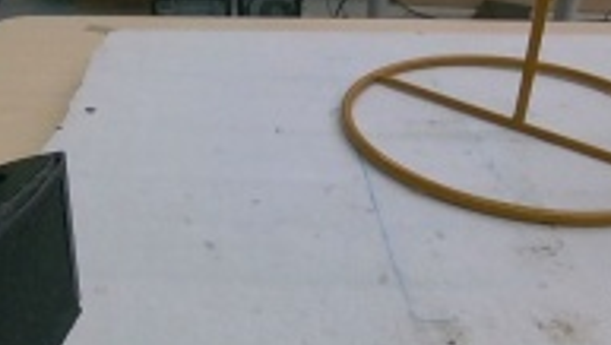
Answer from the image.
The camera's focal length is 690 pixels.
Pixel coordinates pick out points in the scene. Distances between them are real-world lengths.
From the spot at <58, 283> to the spot at <406, 33> it is 37.7 centimeters.
When the spot at <273, 280> and the spot at <406, 33> are compared by distance to the camera, the closer is the spot at <273, 280>.
In the real scene, the spot at <340, 276> and the spot at <501, 36> are separated by 27.1 centimeters, point to point.
Of the spot at <346, 90> and the spot at <501, 36>, the camera is closer to the spot at <346, 90>.
